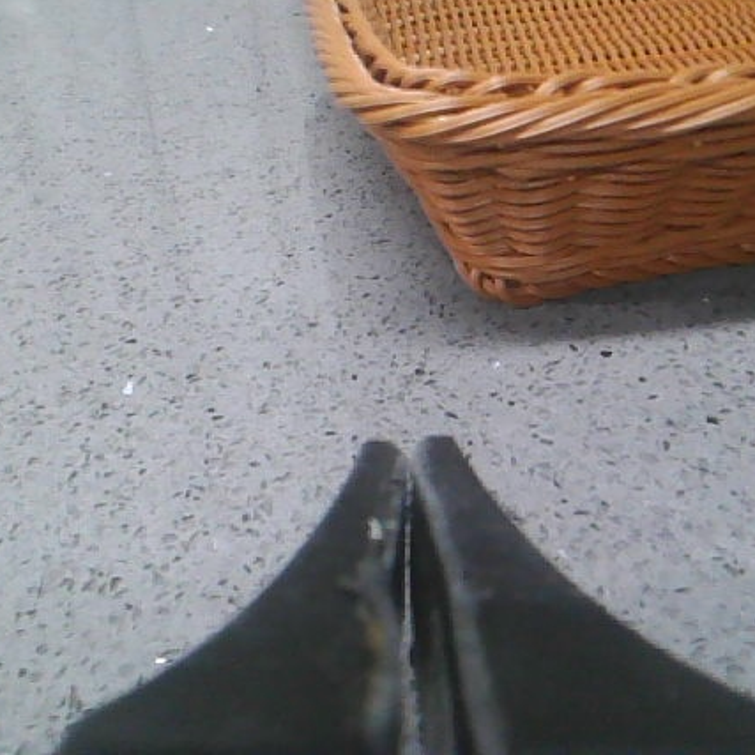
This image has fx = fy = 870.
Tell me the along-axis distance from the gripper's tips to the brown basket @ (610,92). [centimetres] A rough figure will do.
7
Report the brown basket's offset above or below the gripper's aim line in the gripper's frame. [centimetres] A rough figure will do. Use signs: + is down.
-5
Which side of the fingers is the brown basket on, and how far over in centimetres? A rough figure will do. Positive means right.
4
